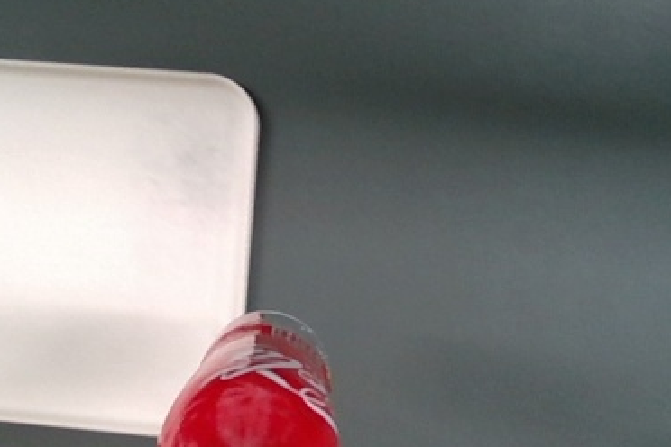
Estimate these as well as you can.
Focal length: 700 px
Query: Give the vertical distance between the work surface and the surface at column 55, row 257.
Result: Its height is 0.000m.
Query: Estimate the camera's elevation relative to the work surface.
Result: It's 0.515m up.
